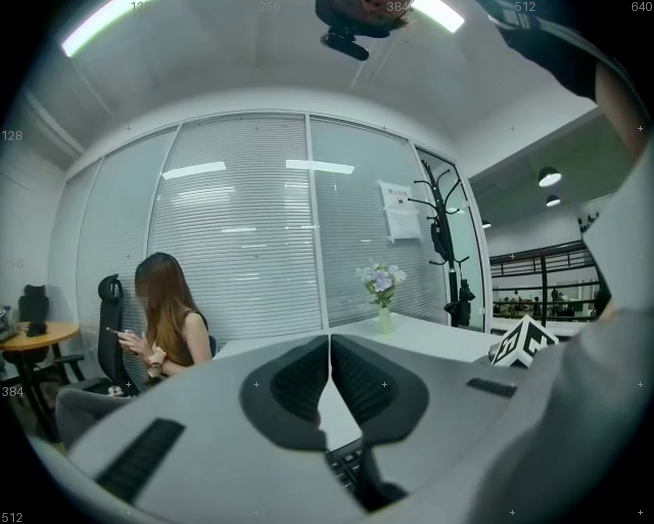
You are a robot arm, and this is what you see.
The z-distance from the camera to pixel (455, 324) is 73.4 cm.
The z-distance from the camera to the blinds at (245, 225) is 77.3 cm.
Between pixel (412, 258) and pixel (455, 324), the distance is 53.4 cm.
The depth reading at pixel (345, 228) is 92.6 cm.
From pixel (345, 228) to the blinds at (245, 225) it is 58.0 cm.
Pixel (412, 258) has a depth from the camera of 104.2 cm.
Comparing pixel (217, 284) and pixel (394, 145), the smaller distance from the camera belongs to pixel (217, 284).
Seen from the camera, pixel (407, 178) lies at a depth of 112.0 cm.
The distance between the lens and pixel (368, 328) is 73.6 cm.
